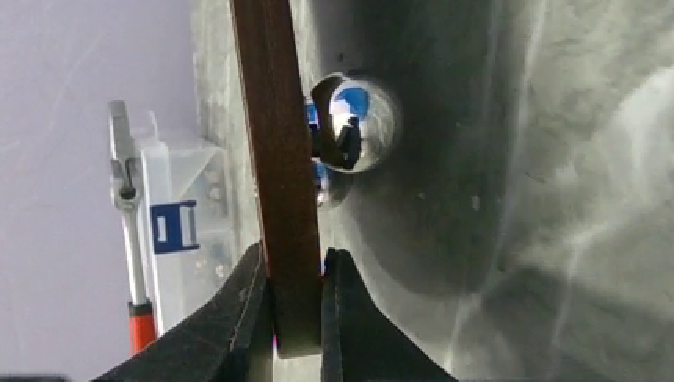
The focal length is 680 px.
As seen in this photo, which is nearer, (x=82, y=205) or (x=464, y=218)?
(x=464, y=218)

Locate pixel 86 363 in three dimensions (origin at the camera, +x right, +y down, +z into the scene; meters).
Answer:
(-0.195, 0.135, 0.530)

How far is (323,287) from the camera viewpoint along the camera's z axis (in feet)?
0.394

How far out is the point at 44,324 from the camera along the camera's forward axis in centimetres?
51.4

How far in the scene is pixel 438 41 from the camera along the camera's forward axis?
0.144 m

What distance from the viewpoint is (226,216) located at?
375mm

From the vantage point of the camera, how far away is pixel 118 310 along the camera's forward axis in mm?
531

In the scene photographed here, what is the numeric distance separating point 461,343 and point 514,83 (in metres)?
0.060

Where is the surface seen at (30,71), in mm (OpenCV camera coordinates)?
(-218, -85, 479)

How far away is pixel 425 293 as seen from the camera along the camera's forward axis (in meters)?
0.164

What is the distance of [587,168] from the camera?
0.105m

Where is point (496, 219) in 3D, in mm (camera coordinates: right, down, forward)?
(31, 6, 131)

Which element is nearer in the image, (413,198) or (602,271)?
(602,271)

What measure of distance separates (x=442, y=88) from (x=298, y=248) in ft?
0.162

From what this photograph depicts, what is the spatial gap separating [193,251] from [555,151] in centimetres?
28.0

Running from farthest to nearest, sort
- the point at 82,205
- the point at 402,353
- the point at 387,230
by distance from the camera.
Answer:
1. the point at 82,205
2. the point at 387,230
3. the point at 402,353

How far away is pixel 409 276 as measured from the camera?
17.1cm

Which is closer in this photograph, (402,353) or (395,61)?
(402,353)

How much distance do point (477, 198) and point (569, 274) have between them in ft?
0.095

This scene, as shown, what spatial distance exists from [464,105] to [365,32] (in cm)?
5.2

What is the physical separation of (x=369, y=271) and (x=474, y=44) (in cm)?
8.5

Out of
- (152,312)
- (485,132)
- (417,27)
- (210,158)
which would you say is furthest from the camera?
(152,312)

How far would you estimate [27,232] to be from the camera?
49.8 centimetres
